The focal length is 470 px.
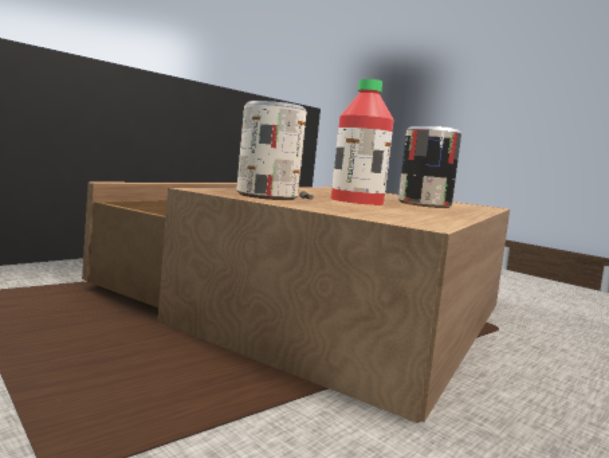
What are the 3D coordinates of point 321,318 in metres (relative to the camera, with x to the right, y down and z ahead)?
(0.015, 0.085, 0.452)

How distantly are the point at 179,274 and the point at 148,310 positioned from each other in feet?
0.302

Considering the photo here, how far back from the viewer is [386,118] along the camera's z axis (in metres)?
0.589

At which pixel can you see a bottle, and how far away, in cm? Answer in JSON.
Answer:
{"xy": [362, 148], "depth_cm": 58.7}

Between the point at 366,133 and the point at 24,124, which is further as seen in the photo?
the point at 24,124

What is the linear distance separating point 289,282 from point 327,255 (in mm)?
52

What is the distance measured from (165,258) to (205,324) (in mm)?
92

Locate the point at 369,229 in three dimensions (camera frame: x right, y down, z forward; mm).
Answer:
(57, 0, 422)

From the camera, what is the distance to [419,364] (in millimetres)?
412

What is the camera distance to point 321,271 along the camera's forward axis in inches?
17.64

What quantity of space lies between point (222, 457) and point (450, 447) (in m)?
0.180

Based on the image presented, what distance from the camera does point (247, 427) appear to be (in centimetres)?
37.5

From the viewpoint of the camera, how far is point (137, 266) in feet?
1.941

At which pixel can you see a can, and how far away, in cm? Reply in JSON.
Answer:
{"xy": [271, 149], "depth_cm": 51.6}

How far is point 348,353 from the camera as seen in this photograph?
0.442 m

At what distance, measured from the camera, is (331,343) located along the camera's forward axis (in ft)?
1.473

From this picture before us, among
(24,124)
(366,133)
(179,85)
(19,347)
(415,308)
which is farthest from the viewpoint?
(179,85)

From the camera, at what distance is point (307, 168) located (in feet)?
4.938

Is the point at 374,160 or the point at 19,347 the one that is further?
the point at 374,160
